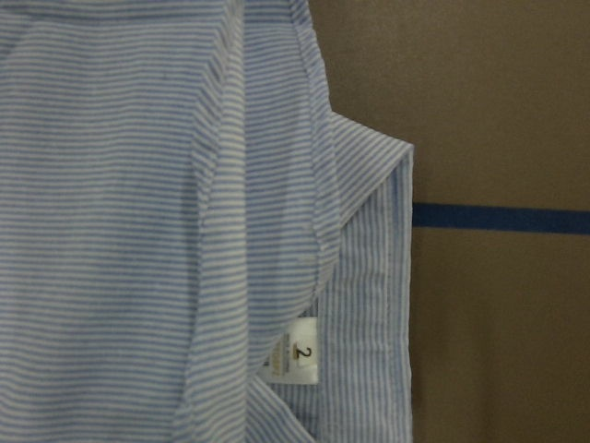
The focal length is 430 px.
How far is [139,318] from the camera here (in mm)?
152

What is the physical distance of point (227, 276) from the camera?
0.15m

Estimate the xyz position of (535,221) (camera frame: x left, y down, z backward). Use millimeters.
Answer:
(-98, 1, -175)

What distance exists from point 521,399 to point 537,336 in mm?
26

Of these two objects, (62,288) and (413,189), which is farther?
(413,189)

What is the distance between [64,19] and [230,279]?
0.398 feet

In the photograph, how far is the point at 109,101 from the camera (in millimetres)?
164

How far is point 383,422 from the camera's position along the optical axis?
0.16 meters

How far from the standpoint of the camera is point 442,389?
170 mm

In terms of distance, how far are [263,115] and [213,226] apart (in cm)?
4.7

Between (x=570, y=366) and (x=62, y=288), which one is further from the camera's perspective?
(x=570, y=366)

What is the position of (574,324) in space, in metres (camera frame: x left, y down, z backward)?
(-0.114, 0.043, -0.174)

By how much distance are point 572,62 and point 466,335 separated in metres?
0.12

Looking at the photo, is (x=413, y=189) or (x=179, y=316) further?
(x=413, y=189)

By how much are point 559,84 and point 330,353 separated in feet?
0.48

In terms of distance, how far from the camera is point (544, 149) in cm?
17.6

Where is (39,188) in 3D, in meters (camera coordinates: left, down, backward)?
(0.097, -0.012, -0.161)

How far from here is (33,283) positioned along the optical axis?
0.15 meters

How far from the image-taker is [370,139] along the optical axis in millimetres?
167

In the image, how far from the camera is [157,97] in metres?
0.16

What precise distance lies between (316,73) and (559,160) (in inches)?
4.20
